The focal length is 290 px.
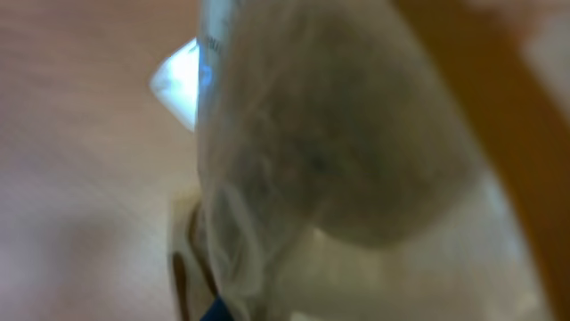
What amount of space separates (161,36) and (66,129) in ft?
0.580

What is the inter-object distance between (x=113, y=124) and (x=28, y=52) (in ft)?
0.356

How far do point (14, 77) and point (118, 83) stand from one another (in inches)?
3.70

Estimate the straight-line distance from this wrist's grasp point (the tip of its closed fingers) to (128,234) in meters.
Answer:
0.280

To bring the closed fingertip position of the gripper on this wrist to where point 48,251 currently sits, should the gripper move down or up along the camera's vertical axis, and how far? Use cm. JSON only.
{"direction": "down", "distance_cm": 5.3}

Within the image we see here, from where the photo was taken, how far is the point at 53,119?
0.993 ft

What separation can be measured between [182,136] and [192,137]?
0.014m

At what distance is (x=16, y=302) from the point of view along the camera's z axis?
0.254m

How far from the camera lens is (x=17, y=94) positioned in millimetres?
291

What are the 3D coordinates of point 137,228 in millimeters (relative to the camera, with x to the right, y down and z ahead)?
(-161, 77, 320)

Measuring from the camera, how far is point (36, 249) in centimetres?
27.0

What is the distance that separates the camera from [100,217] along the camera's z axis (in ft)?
0.995

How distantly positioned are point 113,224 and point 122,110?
133 millimetres

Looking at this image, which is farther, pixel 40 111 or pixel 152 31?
pixel 152 31

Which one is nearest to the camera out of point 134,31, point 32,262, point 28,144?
point 32,262

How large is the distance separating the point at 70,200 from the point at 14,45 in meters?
0.174

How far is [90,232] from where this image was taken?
29.5 centimetres

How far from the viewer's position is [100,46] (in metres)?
0.347

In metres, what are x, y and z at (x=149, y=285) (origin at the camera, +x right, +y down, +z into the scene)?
(-0.145, 0.138, 0.312)

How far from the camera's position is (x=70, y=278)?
278 millimetres

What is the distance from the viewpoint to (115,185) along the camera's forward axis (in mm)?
319

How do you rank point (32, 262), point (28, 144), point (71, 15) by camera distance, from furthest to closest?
point (71, 15) → point (28, 144) → point (32, 262)

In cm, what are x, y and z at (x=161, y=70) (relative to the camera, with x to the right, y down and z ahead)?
(-16.1, -11.7, 38.2)

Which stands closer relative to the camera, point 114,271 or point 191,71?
point 114,271

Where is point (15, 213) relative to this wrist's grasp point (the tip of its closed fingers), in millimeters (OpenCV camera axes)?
(-249, 16, 173)

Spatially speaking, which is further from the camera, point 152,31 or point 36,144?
point 152,31
